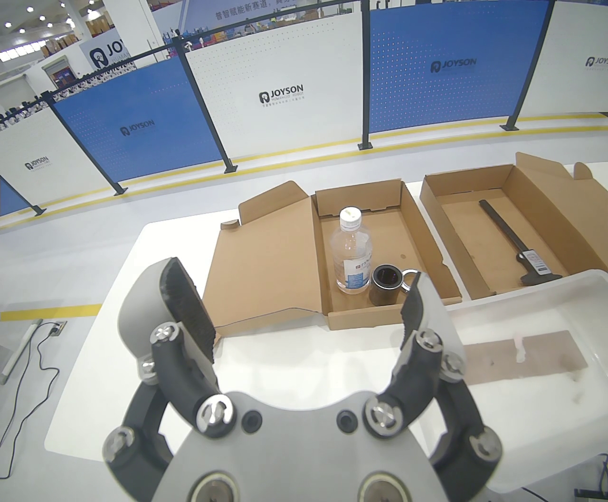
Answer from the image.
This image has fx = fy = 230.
- Planning a pinch grasp: is the bottle narrower than the 3.7 centimeters finger gap? (Y/N)
= N.
- How far would I have to move to get from the bottle at (351,241) to the cardboard box at (271,272) in a straight line? Measure in centimetres. Number only.
= 18.9
- what depth is the bottle at
Measure in centimetres. Number only.
= 33.9
